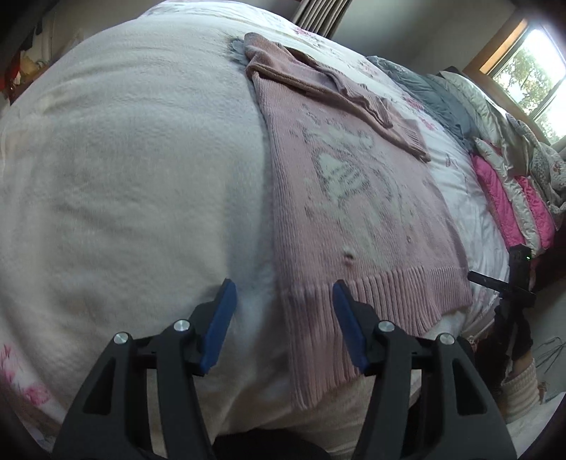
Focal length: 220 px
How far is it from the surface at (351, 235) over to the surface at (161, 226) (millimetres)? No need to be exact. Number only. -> 140
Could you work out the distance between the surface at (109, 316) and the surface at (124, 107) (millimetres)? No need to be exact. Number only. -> 165
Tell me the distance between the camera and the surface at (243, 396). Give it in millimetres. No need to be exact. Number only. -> 99
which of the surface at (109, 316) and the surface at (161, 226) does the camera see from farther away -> surface at (161, 226)
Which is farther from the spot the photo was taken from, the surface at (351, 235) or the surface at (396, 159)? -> surface at (396, 159)
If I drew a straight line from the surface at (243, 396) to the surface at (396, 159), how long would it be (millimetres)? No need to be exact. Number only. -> 390
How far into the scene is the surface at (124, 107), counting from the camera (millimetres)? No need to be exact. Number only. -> 126
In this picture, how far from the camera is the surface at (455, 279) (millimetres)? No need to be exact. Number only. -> 281
